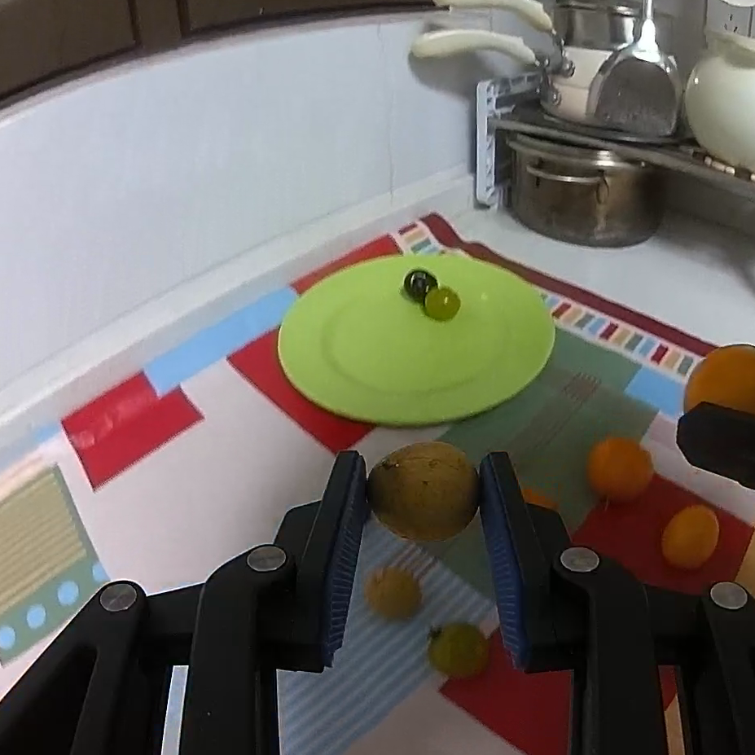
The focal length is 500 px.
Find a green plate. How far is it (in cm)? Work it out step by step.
Location: (362, 349)
Edge pixels: (278, 345), (554, 335)
Size in the image = √((554 - 278)² + (345 - 335)²) = 276 px
Real size ≈ 21.8 cm
Distance from the camera = focal length × real size / size in the image = 500 × 21.8 / 276 = 39.5 cm
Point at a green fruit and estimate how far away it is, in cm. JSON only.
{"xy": [457, 647], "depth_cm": 19.6}
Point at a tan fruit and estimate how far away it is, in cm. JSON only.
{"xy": [425, 489], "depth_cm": 11.2}
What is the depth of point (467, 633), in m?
0.202
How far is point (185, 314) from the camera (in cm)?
39.3
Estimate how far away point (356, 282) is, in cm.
46.5
